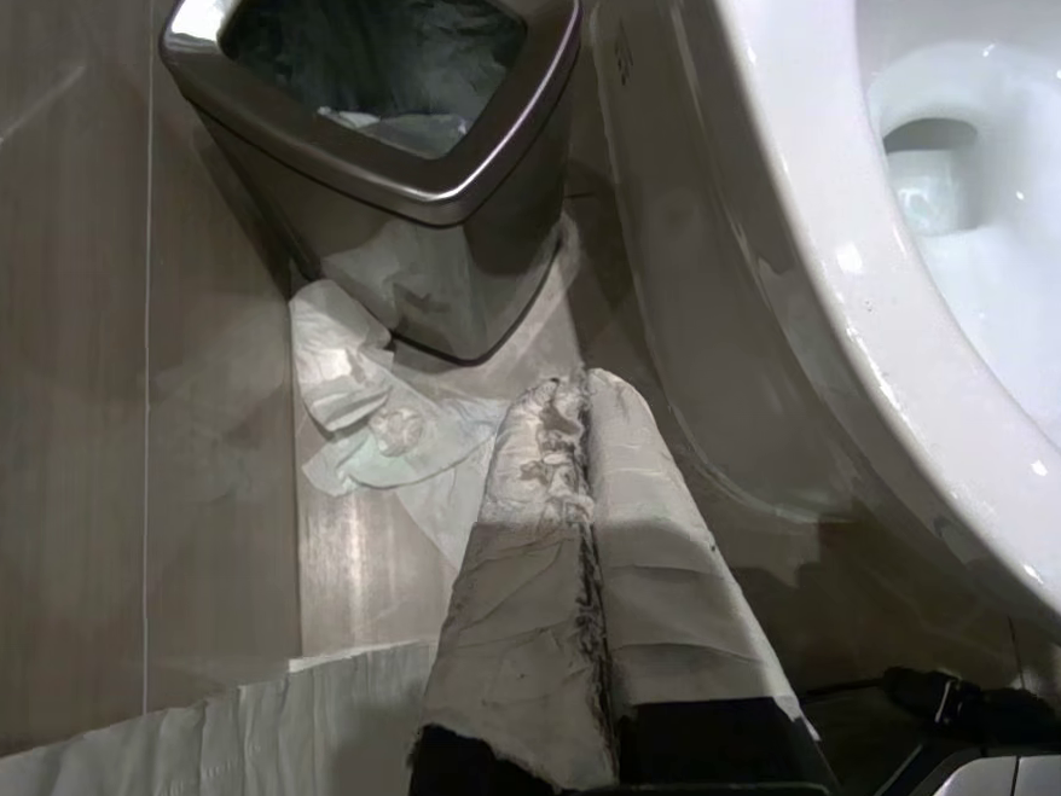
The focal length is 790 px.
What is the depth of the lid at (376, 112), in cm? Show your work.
Actual span ~ 20.7 cm
Edges: (207, 112), (550, 112)
Span in pixels = 550 - 207 = 343 px
Depth = focal length * actual span / span in pixels = 790 * 20.7 / 343 = 47.7 cm
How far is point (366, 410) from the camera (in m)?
0.679
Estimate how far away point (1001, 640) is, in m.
0.633
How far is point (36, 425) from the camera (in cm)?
31.9
